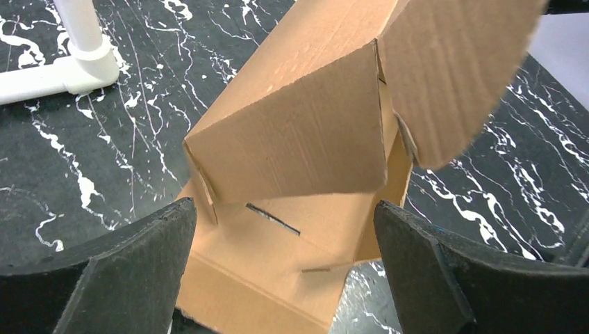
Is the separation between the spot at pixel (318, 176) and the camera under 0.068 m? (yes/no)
No

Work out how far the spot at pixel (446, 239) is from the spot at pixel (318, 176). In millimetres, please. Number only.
68

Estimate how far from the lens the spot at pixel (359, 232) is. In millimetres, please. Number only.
313

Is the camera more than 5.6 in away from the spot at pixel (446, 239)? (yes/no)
No

